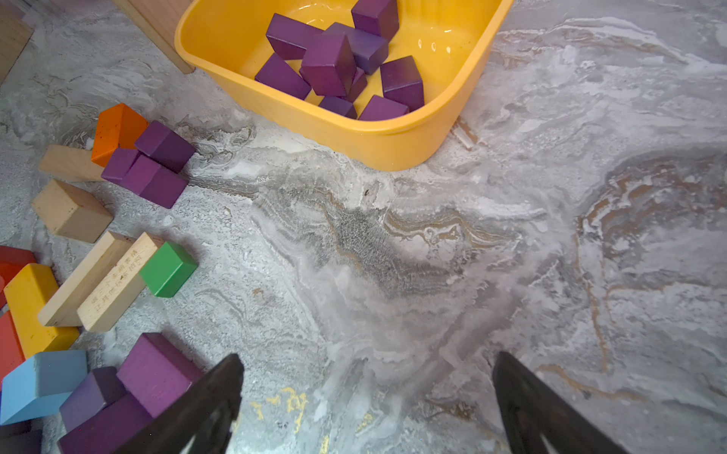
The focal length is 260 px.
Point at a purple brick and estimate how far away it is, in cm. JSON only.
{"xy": [157, 374], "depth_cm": 17.1}
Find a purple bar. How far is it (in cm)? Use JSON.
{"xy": [289, 33], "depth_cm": 24.2}
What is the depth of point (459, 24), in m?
0.213
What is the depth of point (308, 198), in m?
0.207
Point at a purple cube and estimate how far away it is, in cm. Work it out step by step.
Location: (402, 84)
Edge pixels: (383, 91), (421, 80)
Span in the image = √((421 - 383)² + (91 - 80)²) = 40 px
Physical span ≈ 2.9 cm
Distance = focal length × physical span / span in the image = 260 × 2.9 / 40 = 18.9 cm
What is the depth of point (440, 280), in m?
0.164
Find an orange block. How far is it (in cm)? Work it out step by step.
Location: (122, 125)
Edge pixels: (97, 164), (131, 108)
Span in the image = √((131 - 97)² + (164 - 108)²) = 66 px
Physical span ≈ 6.3 cm
Distance = focal length × physical span / span in the image = 260 × 6.3 / 66 = 24.8 cm
